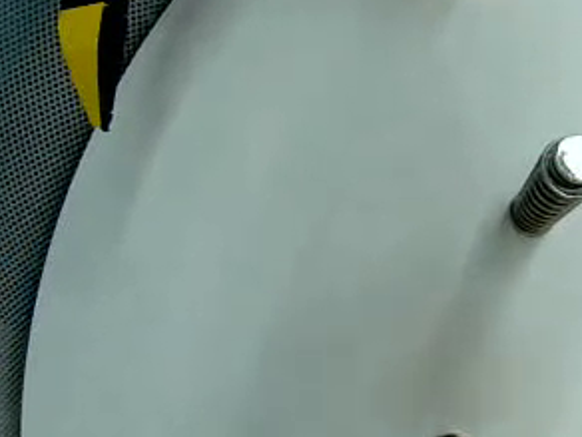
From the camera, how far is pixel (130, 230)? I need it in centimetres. ~18.5 centimetres
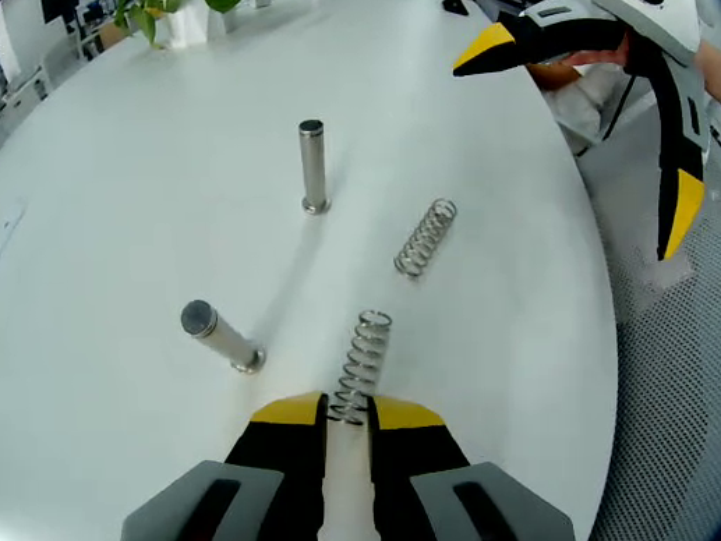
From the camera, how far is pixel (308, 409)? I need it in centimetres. ~9.3 centimetres
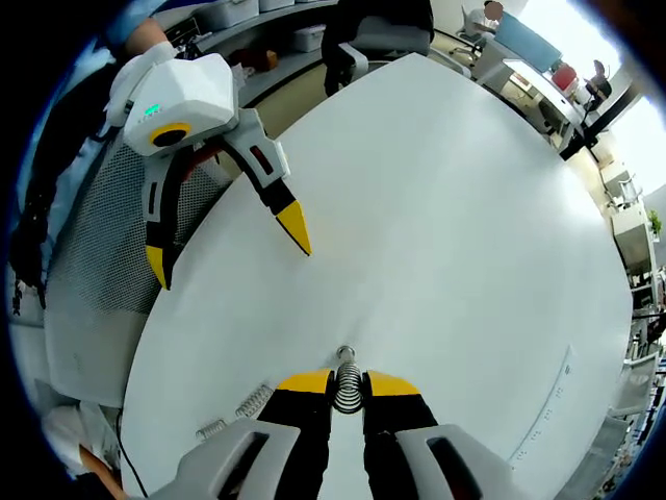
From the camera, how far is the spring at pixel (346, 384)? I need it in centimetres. ~9.8 centimetres
